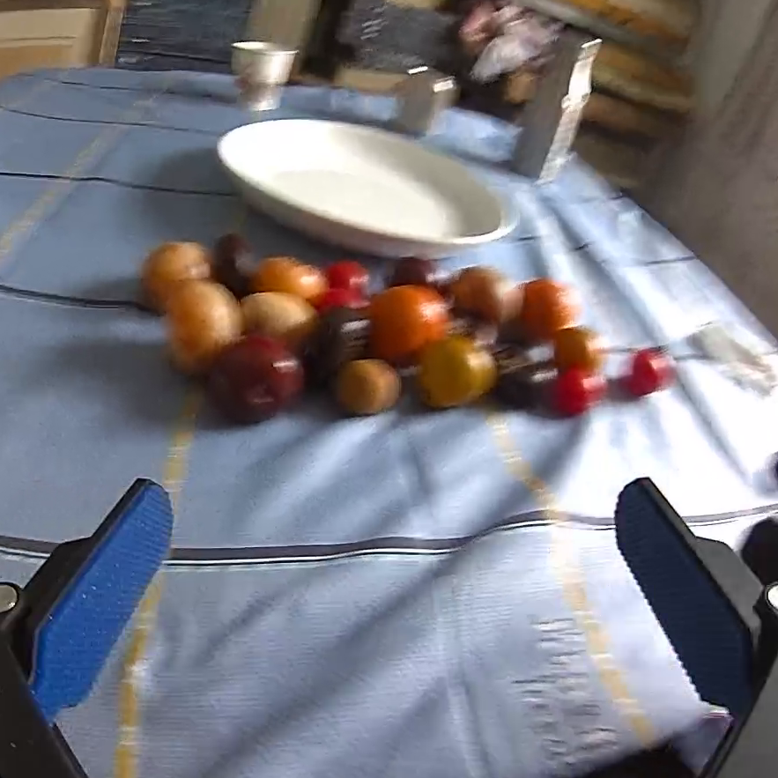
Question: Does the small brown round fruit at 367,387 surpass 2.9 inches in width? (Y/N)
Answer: N

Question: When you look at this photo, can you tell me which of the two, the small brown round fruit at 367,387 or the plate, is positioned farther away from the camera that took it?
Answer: The plate

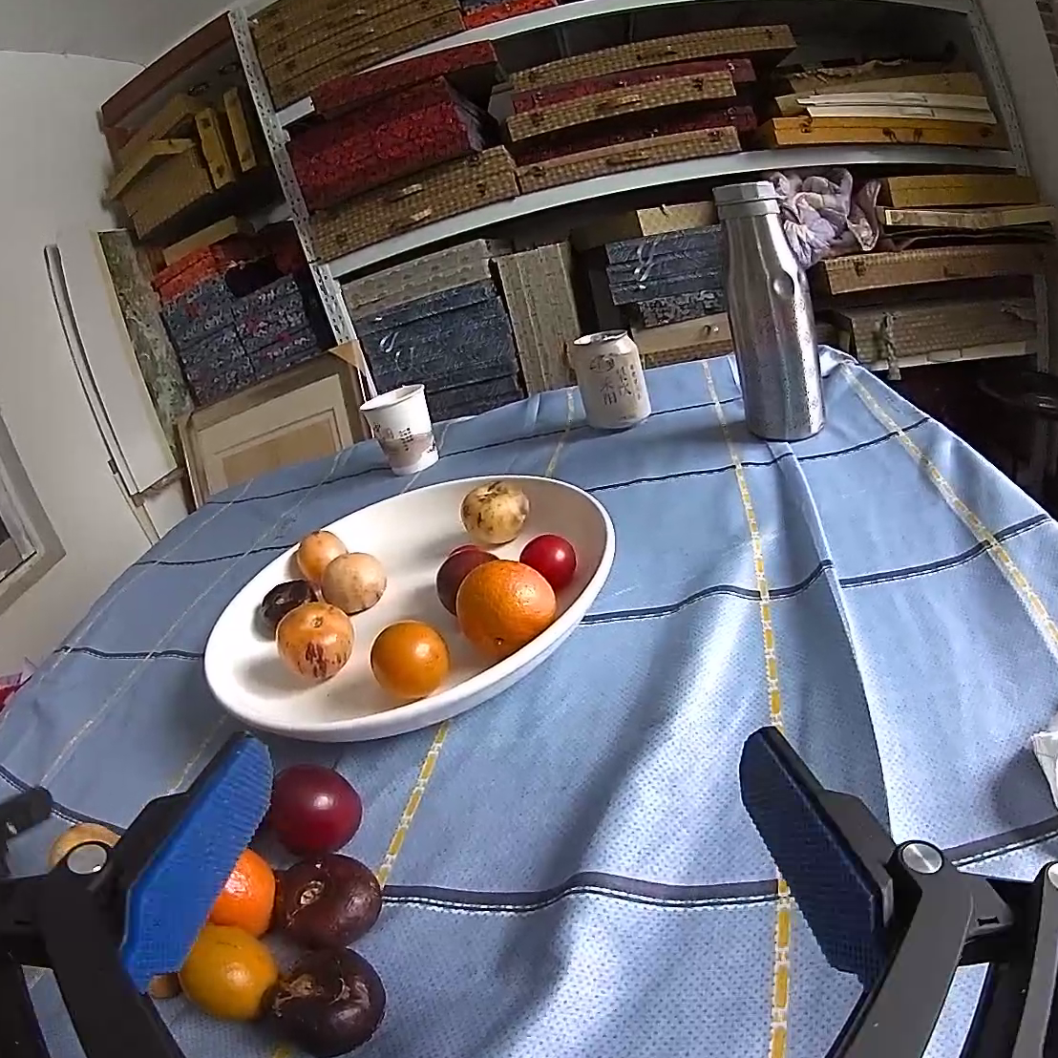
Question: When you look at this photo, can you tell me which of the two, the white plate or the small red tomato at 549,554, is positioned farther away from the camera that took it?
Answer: The white plate

